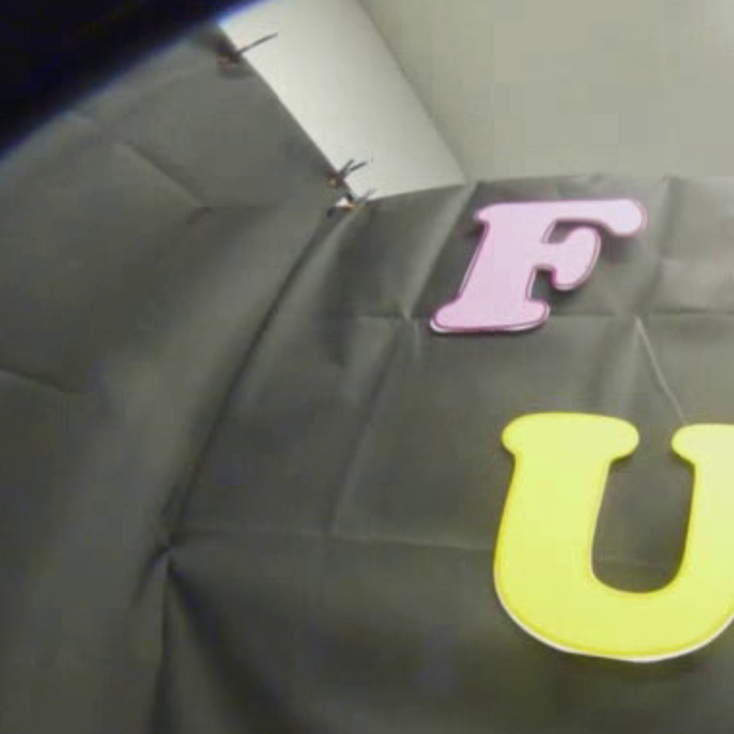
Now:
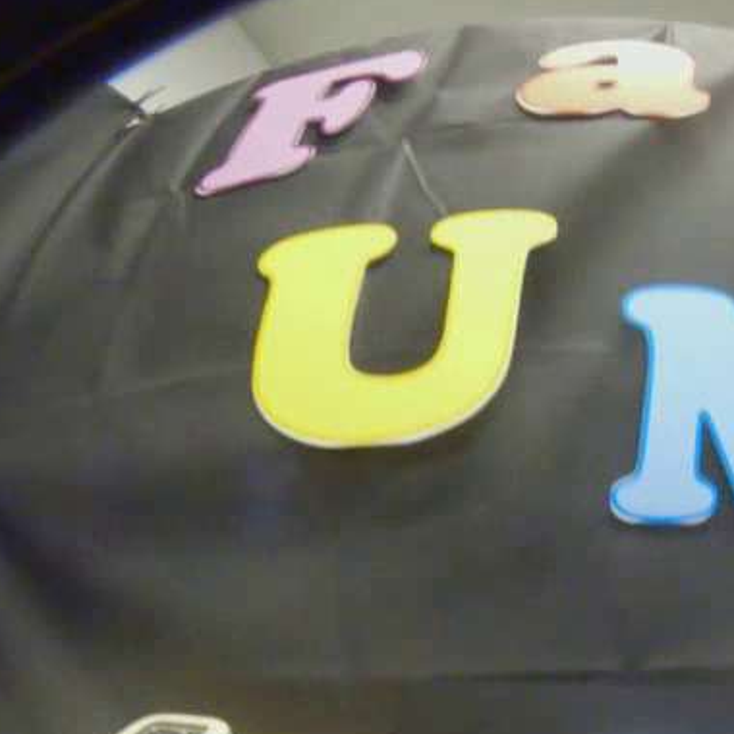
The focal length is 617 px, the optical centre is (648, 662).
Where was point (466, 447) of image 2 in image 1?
[690, 669]
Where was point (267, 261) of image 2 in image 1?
[512, 434]
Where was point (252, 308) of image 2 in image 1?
[495, 482]
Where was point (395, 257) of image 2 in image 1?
[636, 459]
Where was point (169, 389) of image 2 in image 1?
[404, 552]
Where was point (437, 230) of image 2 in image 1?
[678, 438]
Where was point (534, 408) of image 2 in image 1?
out of view
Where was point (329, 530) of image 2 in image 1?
[551, 726]
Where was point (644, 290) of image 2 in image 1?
out of view
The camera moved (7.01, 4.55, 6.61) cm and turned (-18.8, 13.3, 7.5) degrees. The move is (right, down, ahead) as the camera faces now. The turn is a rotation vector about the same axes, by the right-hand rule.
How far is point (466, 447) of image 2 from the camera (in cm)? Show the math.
Same point in image 1: (690, 669)
Lens distortion: too large to triangulate
Depth by eye ≈ 59.4 cm
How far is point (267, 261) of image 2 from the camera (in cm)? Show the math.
Same point in image 1: (512, 434)
Lens distortion: too large to triangulate
Depth by eye ≈ 47.4 cm
